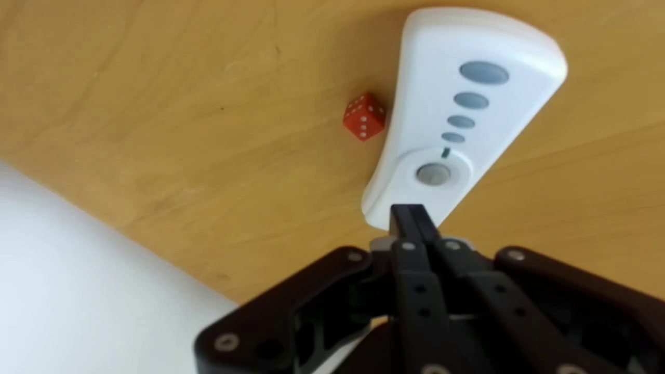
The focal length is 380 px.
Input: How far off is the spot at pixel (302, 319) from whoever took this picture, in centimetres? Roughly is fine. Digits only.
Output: 10
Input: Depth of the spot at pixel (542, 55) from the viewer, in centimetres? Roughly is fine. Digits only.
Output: 13
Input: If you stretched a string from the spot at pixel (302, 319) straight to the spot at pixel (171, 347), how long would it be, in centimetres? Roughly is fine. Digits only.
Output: 40
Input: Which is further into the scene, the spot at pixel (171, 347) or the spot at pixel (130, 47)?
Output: spot at pixel (171, 347)
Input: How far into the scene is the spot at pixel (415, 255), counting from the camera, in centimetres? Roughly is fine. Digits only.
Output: 12
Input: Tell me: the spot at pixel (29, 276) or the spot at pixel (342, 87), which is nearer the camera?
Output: spot at pixel (342, 87)
